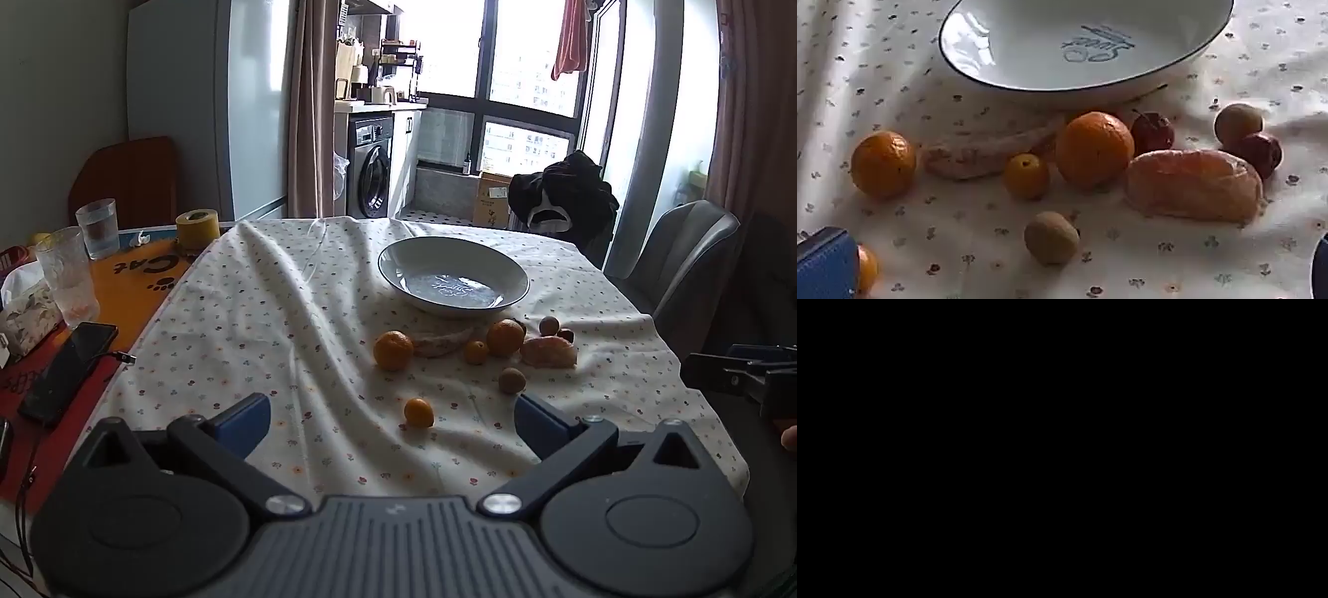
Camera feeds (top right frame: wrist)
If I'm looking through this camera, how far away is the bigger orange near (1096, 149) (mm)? 369mm
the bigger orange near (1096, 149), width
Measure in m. 0.044m
